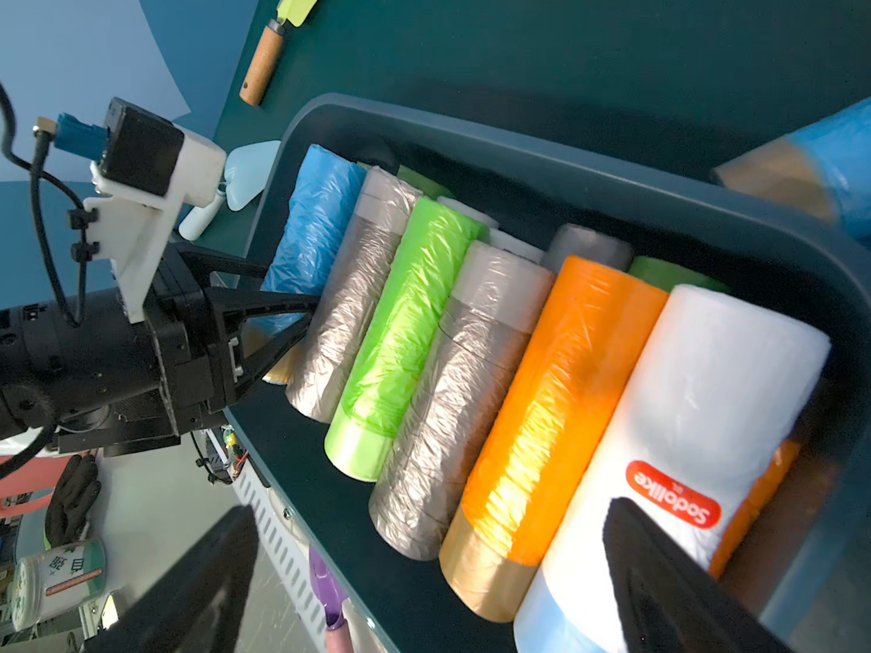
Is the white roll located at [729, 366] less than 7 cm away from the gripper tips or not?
no
